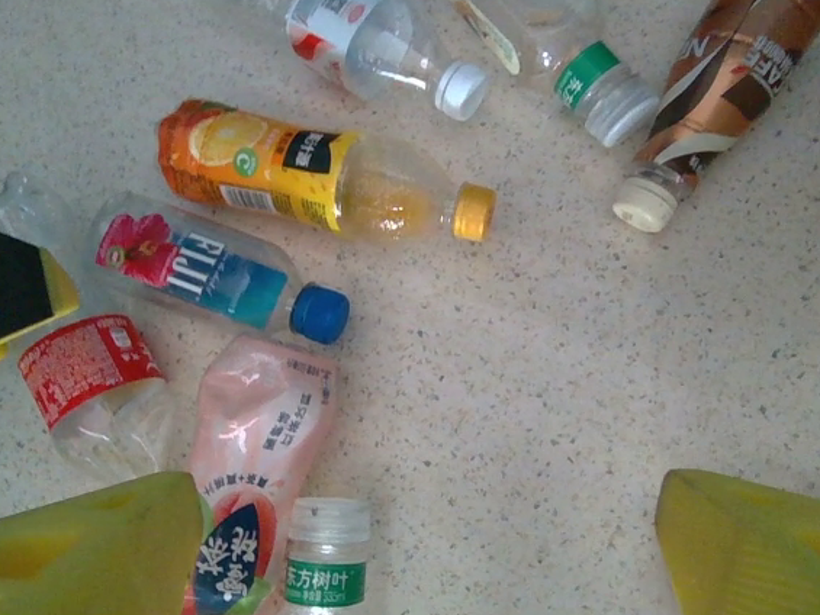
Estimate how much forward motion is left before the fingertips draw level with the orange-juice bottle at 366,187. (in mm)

231 mm in the pointing direction.

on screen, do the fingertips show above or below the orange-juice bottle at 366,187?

The fingertips appear below the orange-juice bottle at 366,187 in the picture.

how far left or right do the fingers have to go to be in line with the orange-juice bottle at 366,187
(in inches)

1.2 in to the left or so.

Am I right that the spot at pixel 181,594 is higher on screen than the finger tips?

No.

